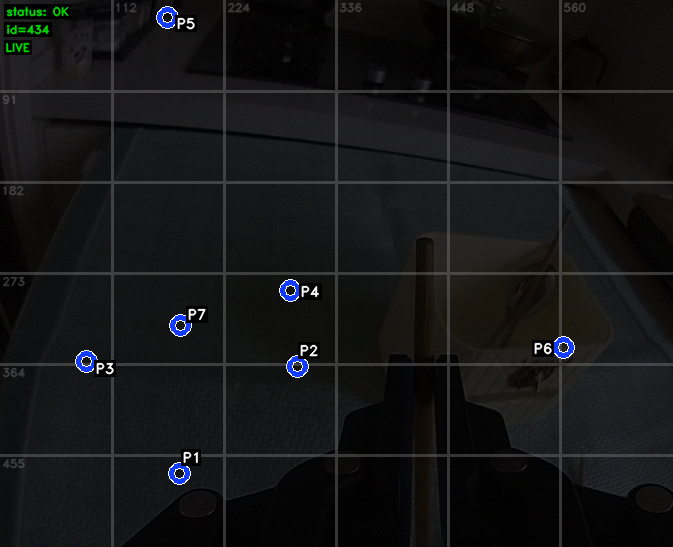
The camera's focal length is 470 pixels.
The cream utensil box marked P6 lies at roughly 12.6 inches from the camera.
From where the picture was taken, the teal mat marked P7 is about 16.9 inches away.
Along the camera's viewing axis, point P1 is 12.8 inches out.
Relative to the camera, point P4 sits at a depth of 19.3 inches.
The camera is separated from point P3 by 14.6 inches.
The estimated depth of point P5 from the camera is 36.1 inches.
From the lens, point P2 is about 16.5 inches away.
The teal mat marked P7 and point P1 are 5.8 inches apart.
